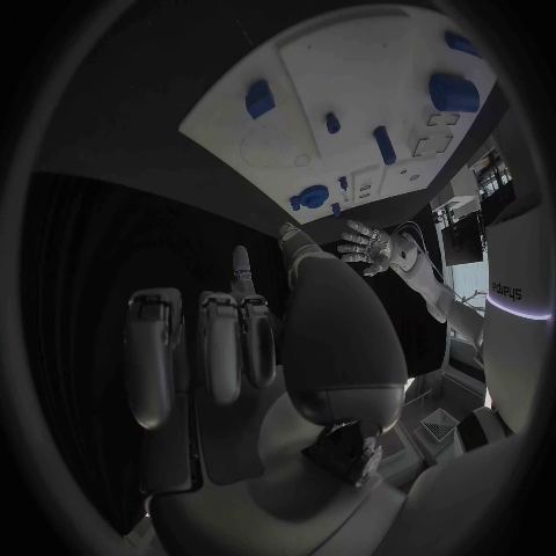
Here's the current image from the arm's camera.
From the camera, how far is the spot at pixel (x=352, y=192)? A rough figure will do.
Looks like 31 cm.

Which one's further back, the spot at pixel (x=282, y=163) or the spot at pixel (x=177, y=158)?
It would be the spot at pixel (x=282, y=163).

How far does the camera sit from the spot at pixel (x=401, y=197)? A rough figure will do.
The depth is 34 cm.

